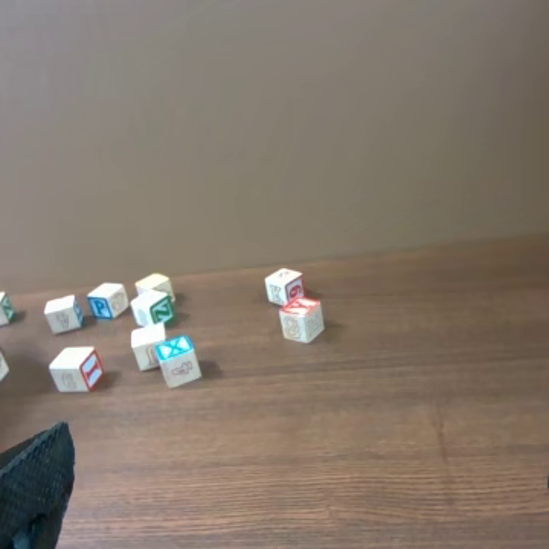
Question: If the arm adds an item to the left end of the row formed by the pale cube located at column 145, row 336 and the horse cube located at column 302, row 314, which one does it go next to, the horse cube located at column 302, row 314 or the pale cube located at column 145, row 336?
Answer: the pale cube

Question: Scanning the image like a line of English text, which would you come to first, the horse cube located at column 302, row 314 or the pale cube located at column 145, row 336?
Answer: the pale cube

